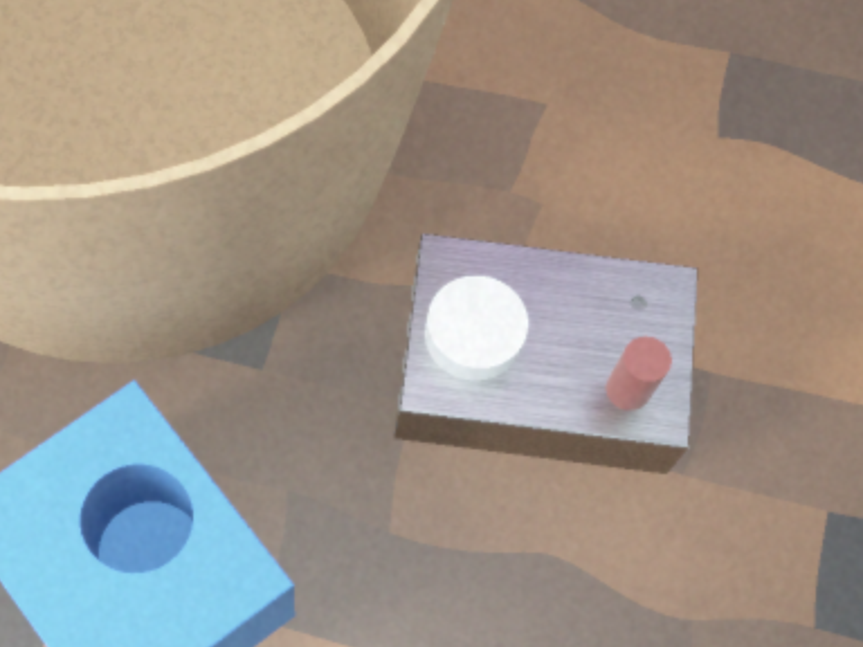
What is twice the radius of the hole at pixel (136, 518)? 3 centimeters.
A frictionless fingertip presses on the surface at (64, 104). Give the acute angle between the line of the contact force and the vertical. 0 deg.
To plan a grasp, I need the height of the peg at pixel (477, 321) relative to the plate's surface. 1 centimeter.
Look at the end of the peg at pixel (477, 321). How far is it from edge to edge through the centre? 3 centimeters.
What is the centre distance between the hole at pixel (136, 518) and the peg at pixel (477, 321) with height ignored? 12 centimeters.
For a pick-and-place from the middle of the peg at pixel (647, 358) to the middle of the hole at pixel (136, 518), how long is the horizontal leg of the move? 16 centimeters.
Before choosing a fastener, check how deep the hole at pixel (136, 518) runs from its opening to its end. 4 centimeters.
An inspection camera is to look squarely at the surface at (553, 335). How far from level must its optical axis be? 90 deg.
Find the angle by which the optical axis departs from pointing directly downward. 24 deg.
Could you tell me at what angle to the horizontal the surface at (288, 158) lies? 86 deg.
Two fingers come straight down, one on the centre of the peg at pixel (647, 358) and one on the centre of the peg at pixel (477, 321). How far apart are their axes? 5 centimeters.
